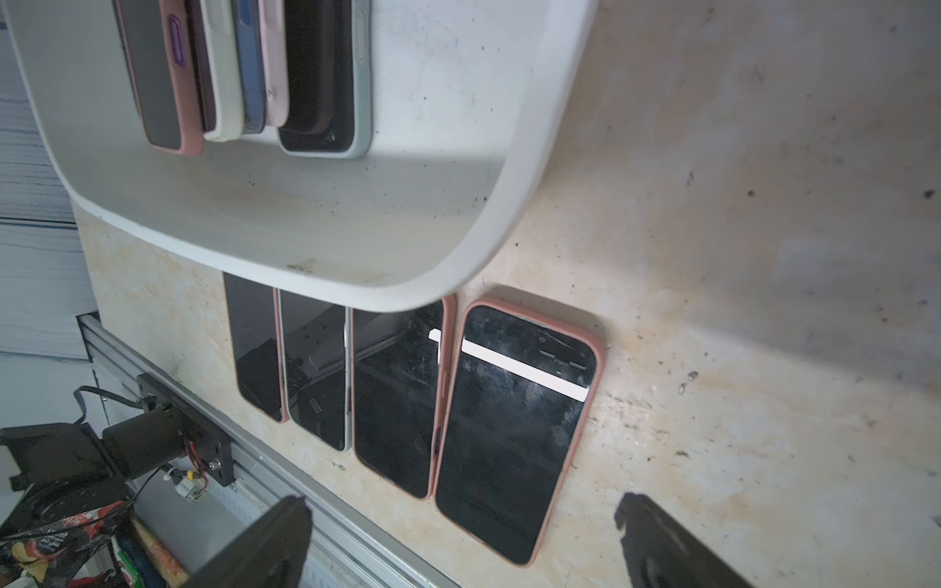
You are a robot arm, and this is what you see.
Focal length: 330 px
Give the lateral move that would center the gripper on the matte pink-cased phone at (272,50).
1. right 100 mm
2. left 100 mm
2.
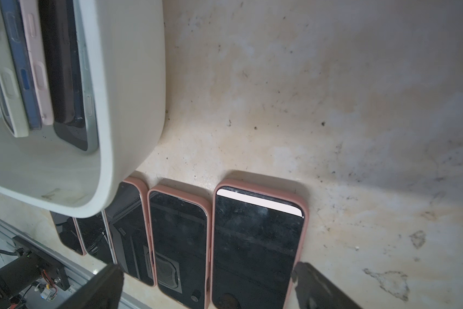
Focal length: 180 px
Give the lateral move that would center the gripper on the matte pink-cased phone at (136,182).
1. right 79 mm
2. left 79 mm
2.
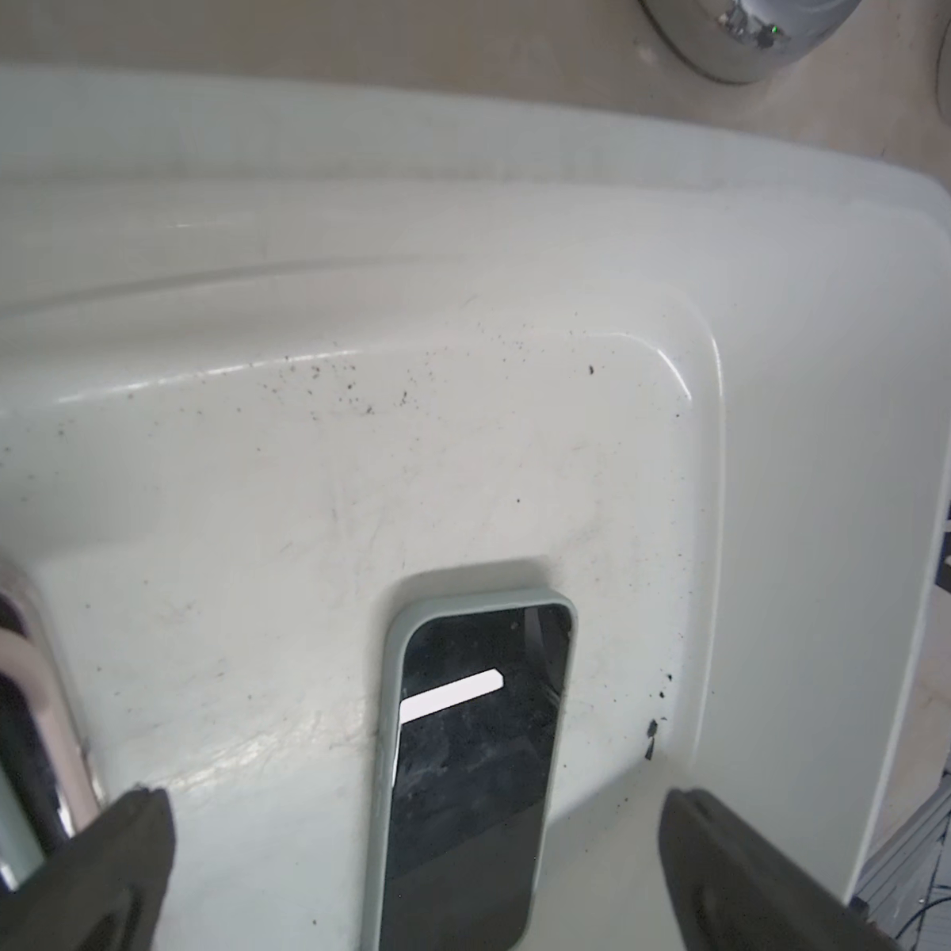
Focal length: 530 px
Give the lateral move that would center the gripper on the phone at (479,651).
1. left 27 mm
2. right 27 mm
2.
